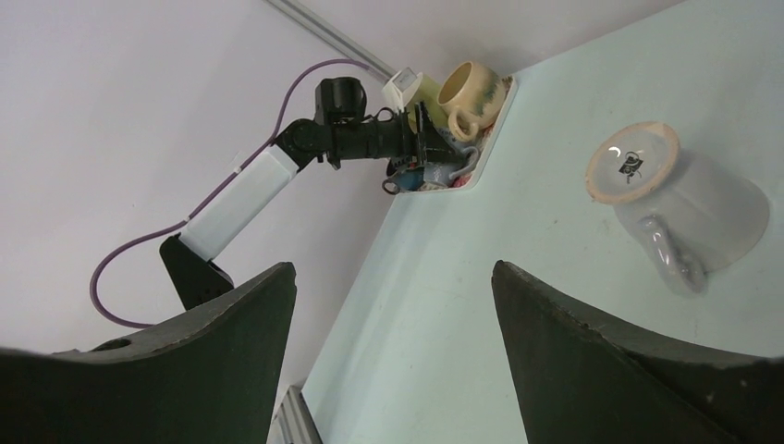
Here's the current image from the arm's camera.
Measured point to point, the mug at pixel (692, 210) and the tan cup at pixel (471, 96) are 0.401 meters apart.
Comparing how far the mug at pixel (692, 210) and the tan cup at pixel (471, 96) are from the camera, the nearer is the mug.
A gripper closing on the tan cup at pixel (471, 96) needs an opening of about 0.101 meters.
